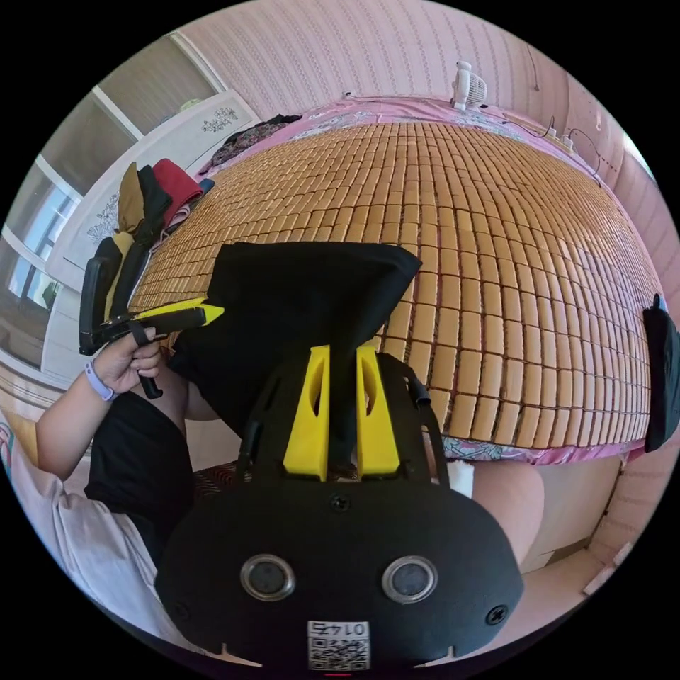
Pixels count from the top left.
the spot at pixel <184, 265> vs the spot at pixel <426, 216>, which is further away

The spot at pixel <184, 265>.

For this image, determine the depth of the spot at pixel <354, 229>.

26.4cm.

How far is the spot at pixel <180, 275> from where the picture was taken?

38.0cm.

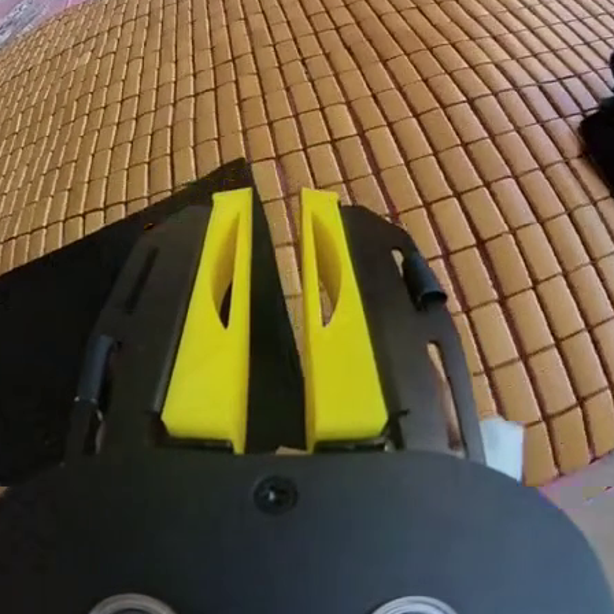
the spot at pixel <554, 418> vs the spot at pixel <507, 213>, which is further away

The spot at pixel <507, 213>.

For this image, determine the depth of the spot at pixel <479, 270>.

26.4cm.

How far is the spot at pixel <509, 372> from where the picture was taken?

24.4cm.

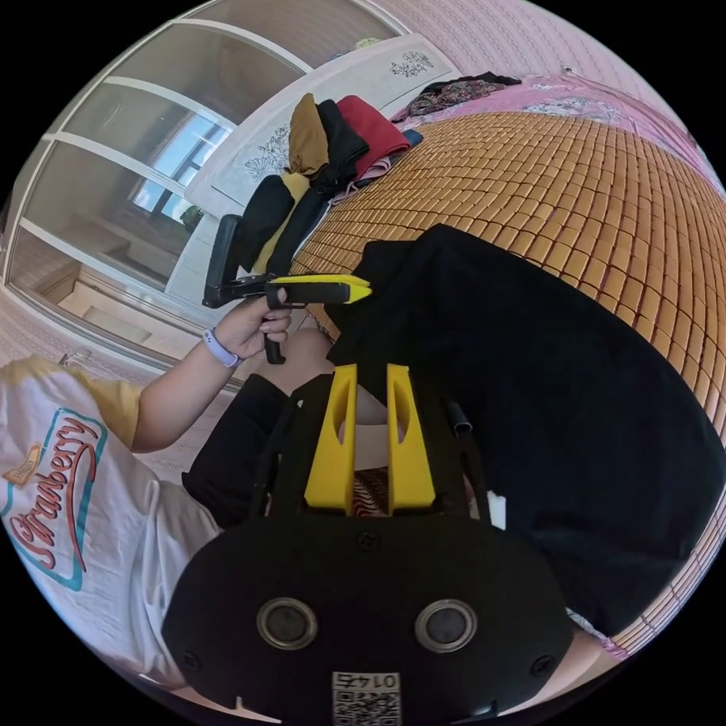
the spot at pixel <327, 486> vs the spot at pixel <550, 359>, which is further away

The spot at pixel <550, 359>.

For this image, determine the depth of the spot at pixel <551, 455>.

12.8cm.

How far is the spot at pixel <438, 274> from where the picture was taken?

24.6cm.

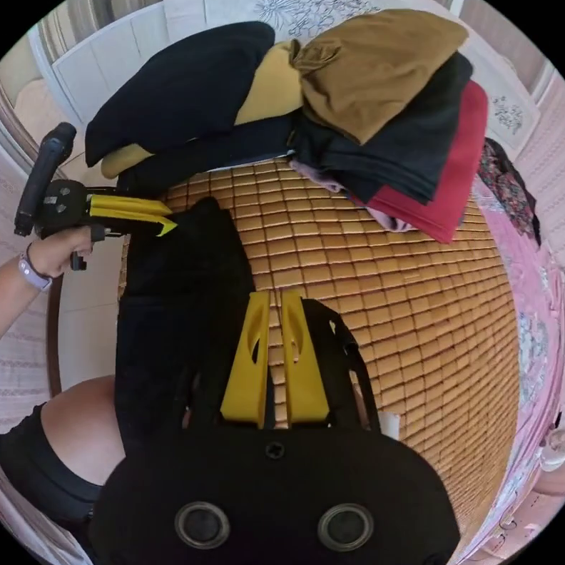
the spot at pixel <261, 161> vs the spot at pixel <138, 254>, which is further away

The spot at pixel <261, 161>.

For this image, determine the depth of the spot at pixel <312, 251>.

22.2cm.

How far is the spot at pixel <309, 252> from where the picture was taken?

22.1cm.

